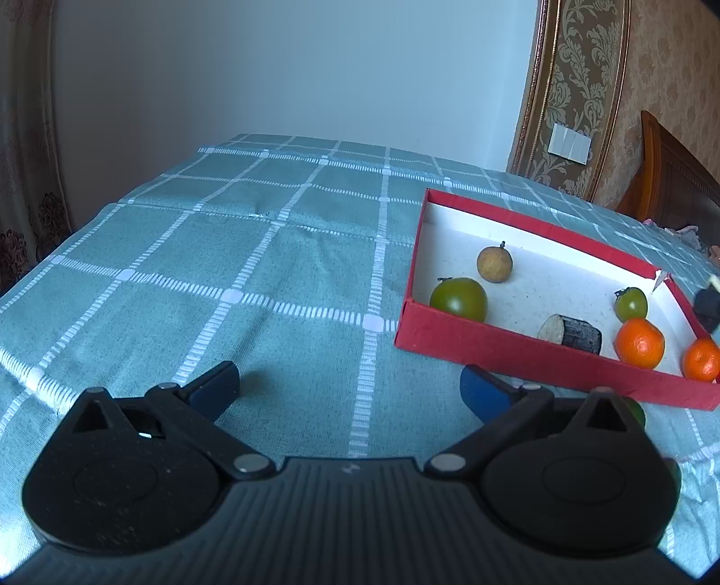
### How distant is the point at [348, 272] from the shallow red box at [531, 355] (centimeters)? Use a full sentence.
The vector from the shallow red box at [531, 355] to the point at [348, 272] has a length of 13.8 cm.

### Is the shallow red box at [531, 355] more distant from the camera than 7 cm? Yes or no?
Yes.

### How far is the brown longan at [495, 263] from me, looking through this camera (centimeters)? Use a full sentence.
The brown longan at [495, 263] has a depth from the camera of 23.7 cm.

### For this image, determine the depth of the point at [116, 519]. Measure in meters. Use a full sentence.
The range from the camera to the point at [116, 519] is 0.036 m.

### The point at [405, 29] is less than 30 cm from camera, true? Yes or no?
No.

